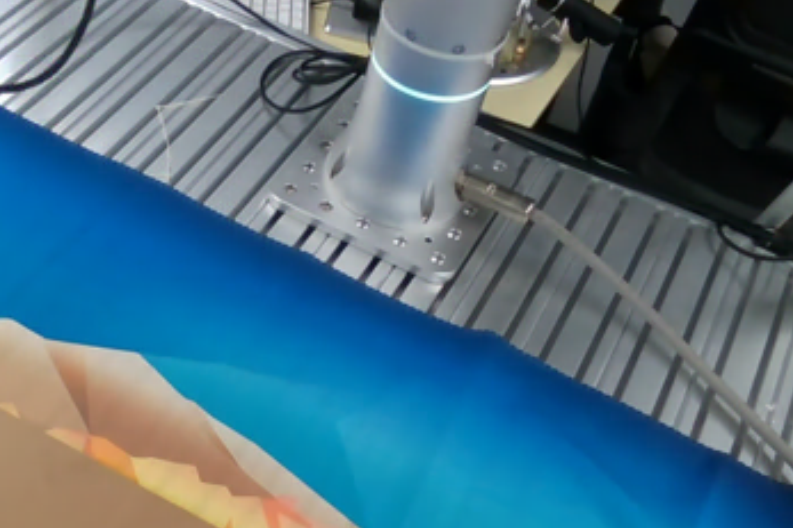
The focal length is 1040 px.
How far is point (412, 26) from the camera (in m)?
0.974
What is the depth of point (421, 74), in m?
1.003
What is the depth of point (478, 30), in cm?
96.1
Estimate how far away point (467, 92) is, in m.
1.020
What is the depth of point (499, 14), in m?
0.957
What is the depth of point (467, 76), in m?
1.003
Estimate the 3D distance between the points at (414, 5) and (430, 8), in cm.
1.7
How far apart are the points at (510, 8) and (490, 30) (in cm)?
2.7
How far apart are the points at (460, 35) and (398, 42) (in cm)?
6.2
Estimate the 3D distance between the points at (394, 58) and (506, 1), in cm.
11.7
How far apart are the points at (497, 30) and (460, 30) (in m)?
0.040
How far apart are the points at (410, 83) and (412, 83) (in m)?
0.003
